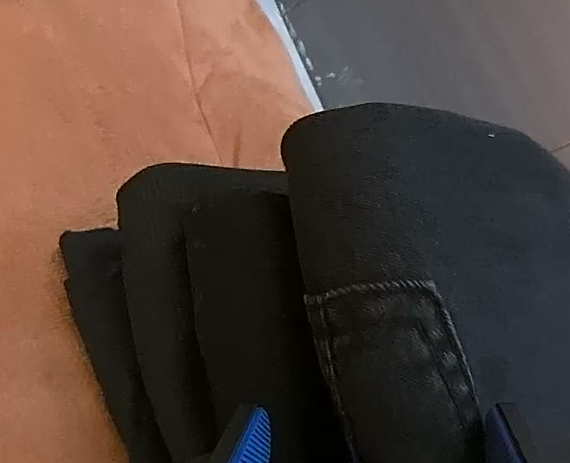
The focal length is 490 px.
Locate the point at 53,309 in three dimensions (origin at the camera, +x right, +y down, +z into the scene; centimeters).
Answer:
(-9.8, 3.0, 18.6)

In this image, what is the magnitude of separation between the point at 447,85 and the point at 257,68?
772 millimetres

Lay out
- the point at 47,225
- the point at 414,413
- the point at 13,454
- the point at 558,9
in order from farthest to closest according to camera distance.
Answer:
the point at 558,9 → the point at 47,225 → the point at 13,454 → the point at 414,413

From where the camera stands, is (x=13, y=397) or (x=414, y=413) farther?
(x=13, y=397)

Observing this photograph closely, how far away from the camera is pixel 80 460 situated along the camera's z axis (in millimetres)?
167

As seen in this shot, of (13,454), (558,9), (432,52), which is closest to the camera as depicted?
(13,454)

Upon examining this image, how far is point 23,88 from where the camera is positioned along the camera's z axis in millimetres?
210

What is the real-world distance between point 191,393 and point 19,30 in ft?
0.673

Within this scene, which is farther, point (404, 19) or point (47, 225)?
point (404, 19)

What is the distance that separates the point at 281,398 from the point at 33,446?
0.346 feet

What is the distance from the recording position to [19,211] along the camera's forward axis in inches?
7.52

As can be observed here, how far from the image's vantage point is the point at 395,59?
41.63 inches

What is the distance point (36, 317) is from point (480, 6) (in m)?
1.046

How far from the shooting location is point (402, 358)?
0.114 m

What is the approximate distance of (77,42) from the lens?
0.240m

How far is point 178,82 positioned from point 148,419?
0.196m

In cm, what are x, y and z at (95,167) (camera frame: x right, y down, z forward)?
(-9.4, -3.2, 22.6)

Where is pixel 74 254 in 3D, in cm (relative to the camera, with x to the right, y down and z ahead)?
(-8.8, 0.8, 19.0)

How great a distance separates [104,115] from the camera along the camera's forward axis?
23.9 cm

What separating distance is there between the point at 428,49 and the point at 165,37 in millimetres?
868

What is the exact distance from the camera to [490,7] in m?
0.911

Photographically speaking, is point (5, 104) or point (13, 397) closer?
point (13, 397)

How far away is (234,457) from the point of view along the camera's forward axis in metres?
0.090
